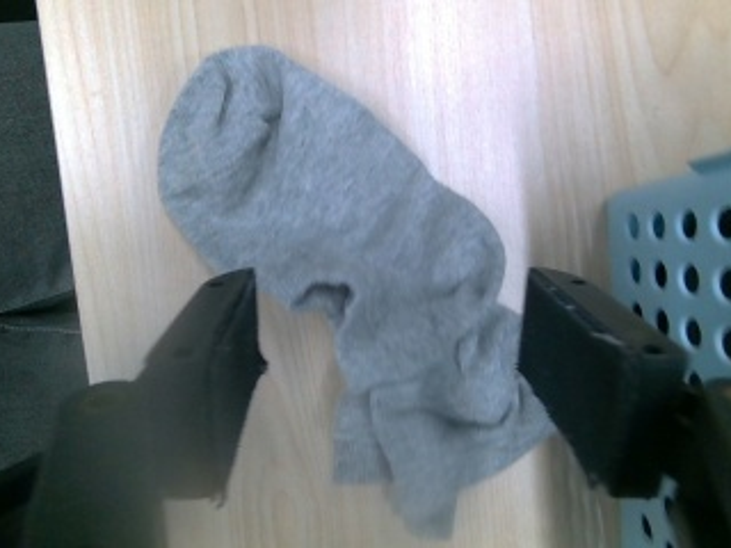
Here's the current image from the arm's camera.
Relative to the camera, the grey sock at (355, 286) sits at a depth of 17.8 cm.
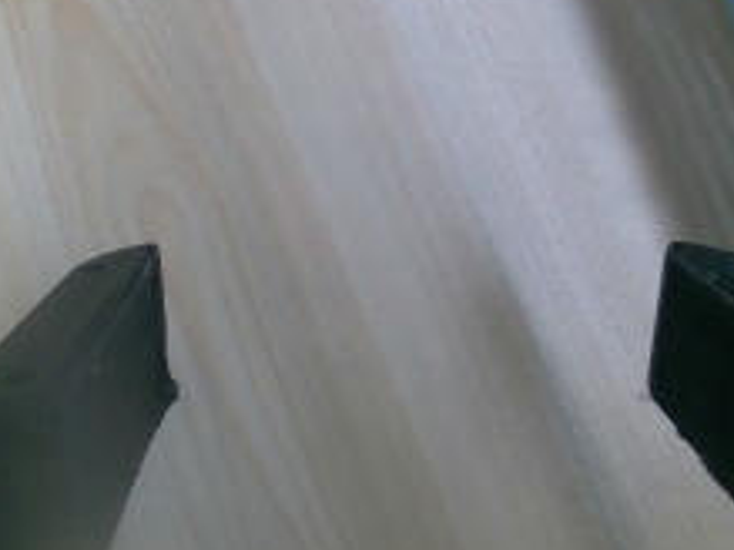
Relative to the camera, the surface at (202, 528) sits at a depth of 16.6 cm.
